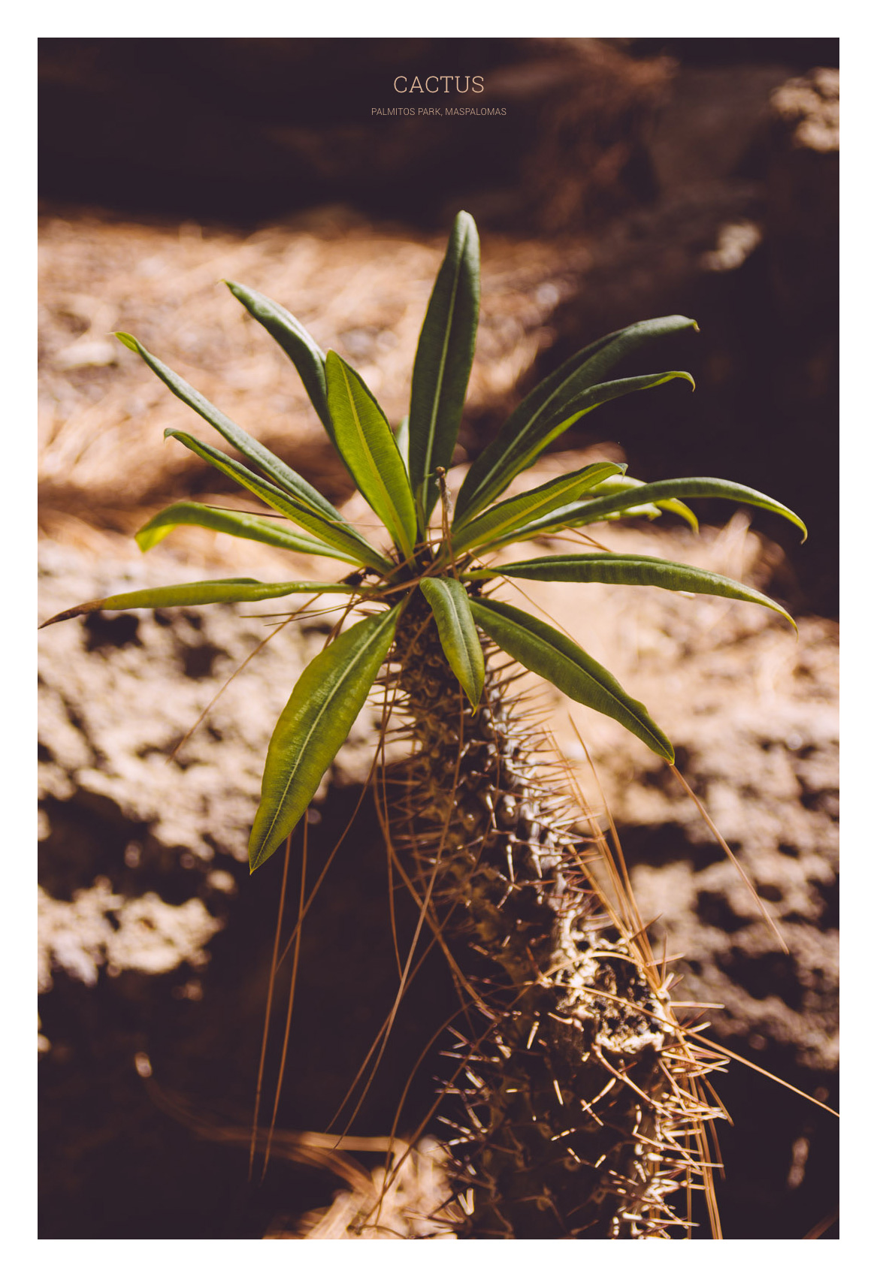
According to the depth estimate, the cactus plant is 14.7 inches from the camera.
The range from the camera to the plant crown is 14.3 inches.
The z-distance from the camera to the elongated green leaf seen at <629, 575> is 12.9 inches.
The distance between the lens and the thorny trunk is 15.7 inches.
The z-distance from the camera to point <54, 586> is 21.8 inches.
